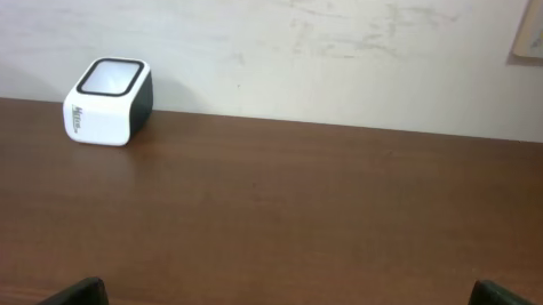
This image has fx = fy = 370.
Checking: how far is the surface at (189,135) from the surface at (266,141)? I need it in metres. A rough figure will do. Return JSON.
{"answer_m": 0.12}
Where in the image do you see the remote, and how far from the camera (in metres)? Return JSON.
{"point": null, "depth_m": null}
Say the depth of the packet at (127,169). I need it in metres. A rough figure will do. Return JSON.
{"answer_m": null}
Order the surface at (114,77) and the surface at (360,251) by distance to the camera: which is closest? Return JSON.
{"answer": "surface at (360,251)"}
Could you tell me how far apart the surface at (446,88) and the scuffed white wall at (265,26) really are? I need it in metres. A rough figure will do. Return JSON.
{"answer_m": 0.31}
